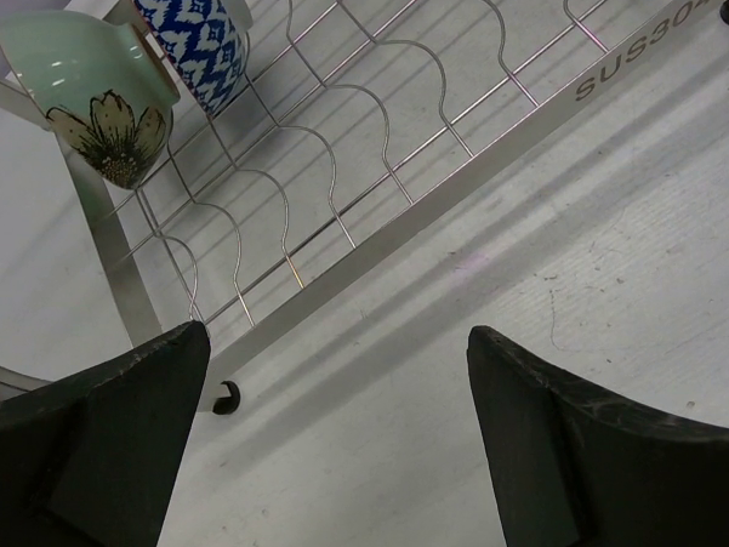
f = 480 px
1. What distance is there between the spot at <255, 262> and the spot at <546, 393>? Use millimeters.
278 millimeters.
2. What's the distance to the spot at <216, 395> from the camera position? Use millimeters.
314 millimeters.
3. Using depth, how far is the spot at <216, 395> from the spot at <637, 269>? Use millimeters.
262 millimeters.
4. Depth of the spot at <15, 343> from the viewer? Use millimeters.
438 millimeters.
